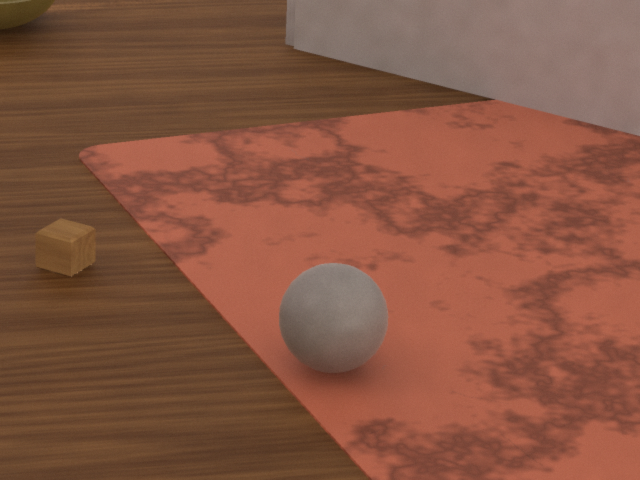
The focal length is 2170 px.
i need the depth for the block @ (65,247)
A) 918 millimeters
B) 1350 millimeters
C) 2917 millimeters
D) 1984 millimeters
Answer: A
i need the depth for the ball @ (333,317)
A) 399 millimeters
B) 825 millimeters
Answer: B
i need the depth for the surface at (24,185)
A) 248 millimeters
B) 1017 millimeters
C) 503 millimeters
D) 2059 millimeters
Answer: B
i need the depth for the surface at (90,228)
A) 929 millimeters
B) 2035 millimeters
Answer: A
i need the depth for the surface at (330,352)
A) 1773 millimeters
B) 830 millimeters
Answer: B
